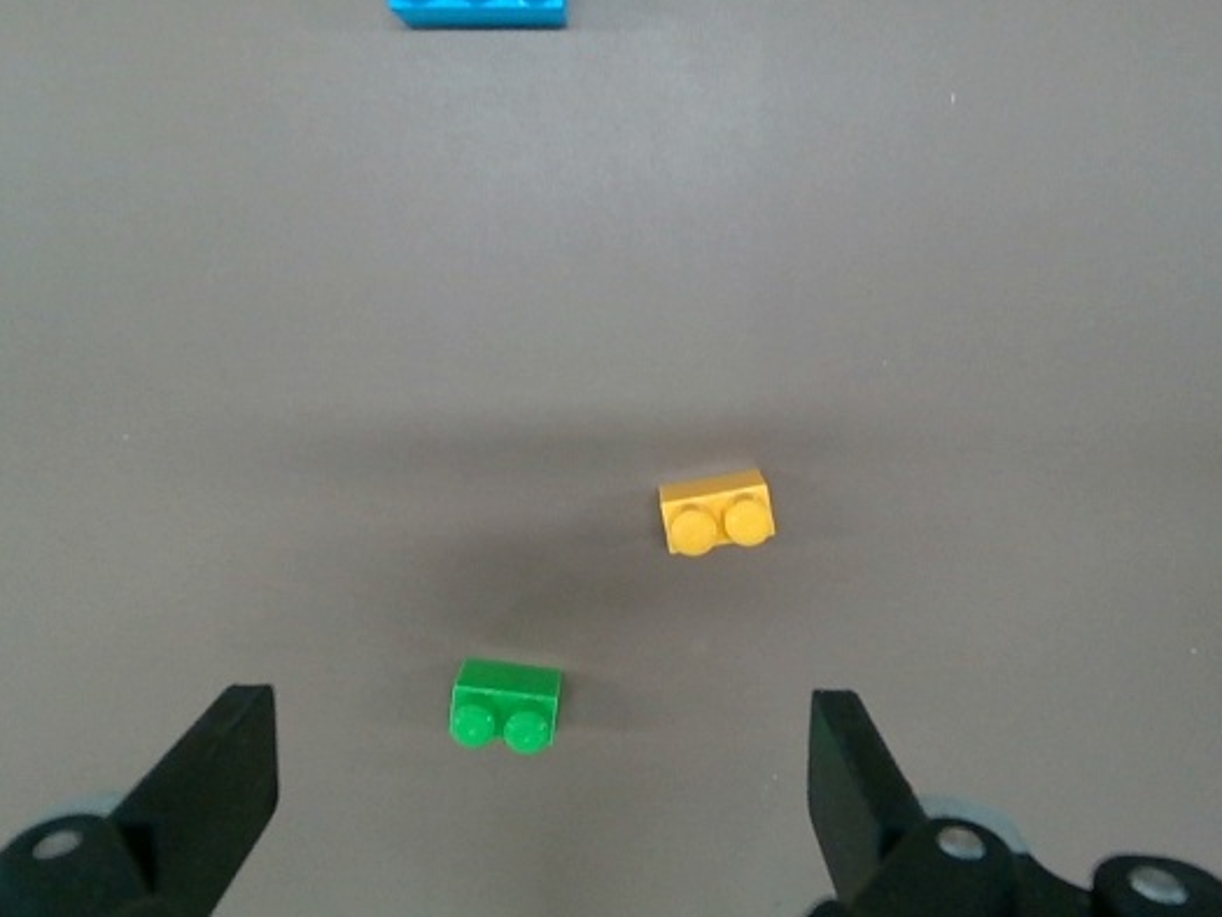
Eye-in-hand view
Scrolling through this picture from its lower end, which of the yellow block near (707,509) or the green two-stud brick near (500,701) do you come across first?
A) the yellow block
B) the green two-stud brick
B

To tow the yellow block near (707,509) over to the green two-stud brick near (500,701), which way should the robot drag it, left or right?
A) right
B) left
B

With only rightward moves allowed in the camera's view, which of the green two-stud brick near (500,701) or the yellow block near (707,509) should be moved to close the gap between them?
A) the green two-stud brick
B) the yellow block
A

